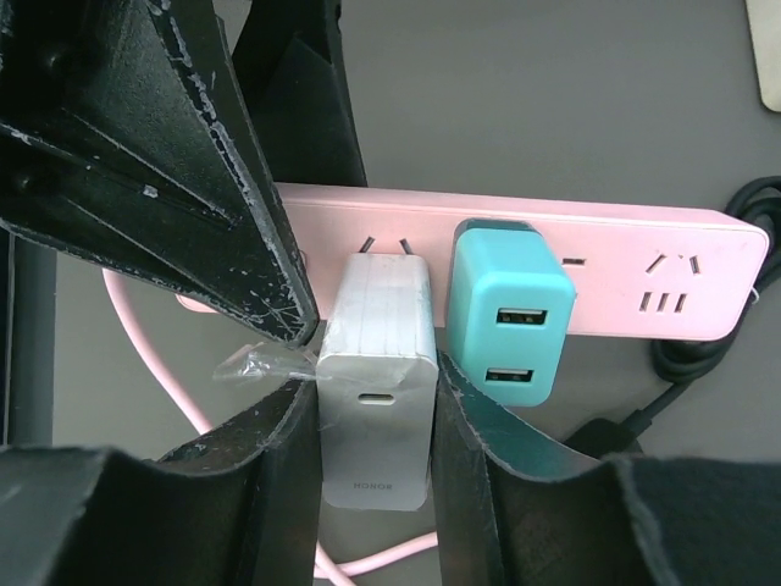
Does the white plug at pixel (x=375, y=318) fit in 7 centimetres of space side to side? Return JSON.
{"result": true}
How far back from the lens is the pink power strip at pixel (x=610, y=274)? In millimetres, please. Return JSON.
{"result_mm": 161}
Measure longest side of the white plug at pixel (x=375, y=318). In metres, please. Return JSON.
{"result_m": 0.075}
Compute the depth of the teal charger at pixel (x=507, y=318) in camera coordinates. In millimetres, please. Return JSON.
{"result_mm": 122}
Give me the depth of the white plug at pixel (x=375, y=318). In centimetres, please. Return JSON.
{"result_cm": 12.5}
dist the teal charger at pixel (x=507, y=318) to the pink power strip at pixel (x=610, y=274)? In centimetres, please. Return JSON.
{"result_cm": 6.1}
